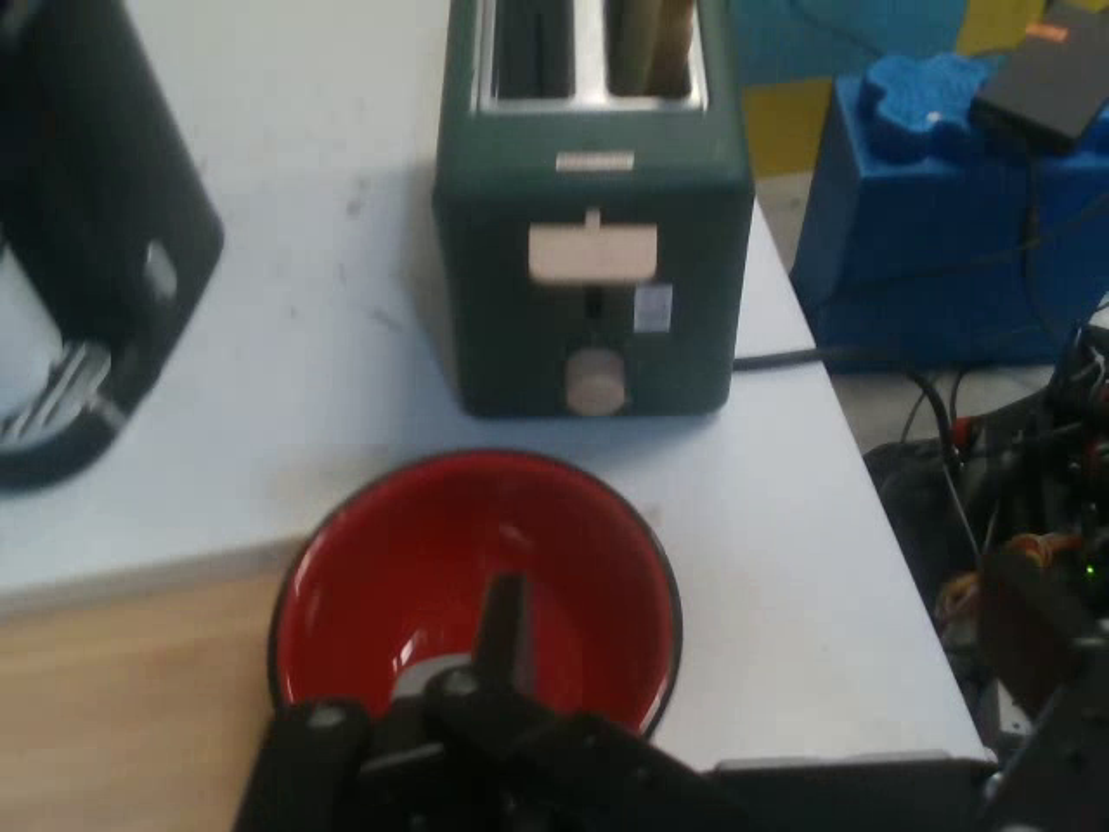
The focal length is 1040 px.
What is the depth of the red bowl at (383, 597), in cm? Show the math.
Physical size ≈ 15.4 cm
Edges: (290, 573), (677, 600)
Size in the image = √((677 − 290)² + (600 − 573)²) = 388 px
Distance = focal length × physical size / size in the image = 1040 × 15.4 / 388 = 41.3 cm
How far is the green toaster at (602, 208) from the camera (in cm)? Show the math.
Physical size ≈ 12.3 cm
Edges: (435, 208), (751, 208)
Size in the image = 751 − 435 = 316 px
Distance = focal length × physical size / size in the image = 1040 × 12.3 / 316 = 40.5 cm
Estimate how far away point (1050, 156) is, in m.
0.972
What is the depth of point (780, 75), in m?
1.318
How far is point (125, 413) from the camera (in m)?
0.529
